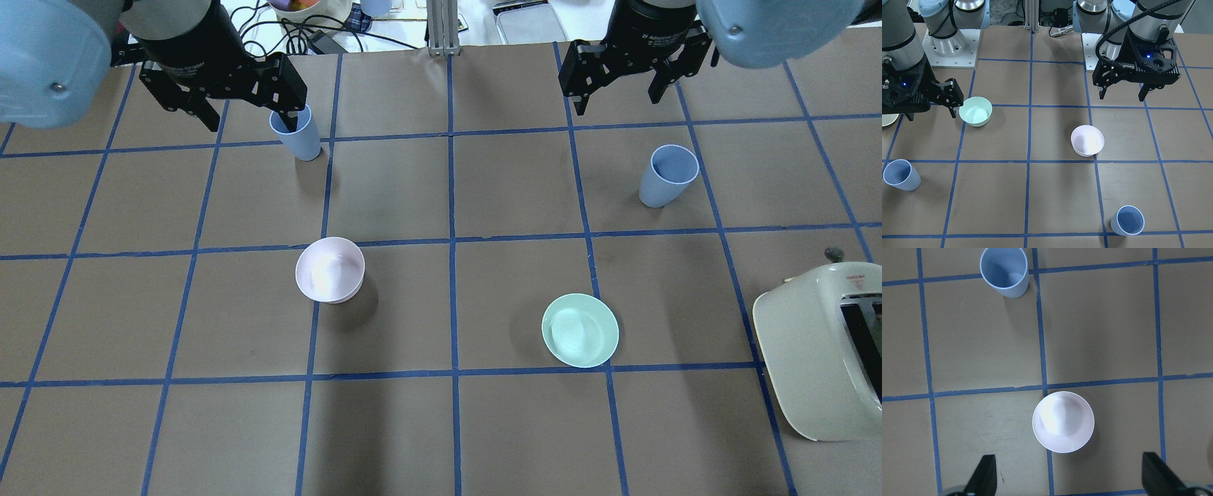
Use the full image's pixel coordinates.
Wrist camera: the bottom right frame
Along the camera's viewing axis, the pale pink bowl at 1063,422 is 49.5 cm out.
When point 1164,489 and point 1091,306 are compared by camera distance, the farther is point 1091,306.
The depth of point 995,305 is 48.7 cm.
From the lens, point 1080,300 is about 48.4 cm away.
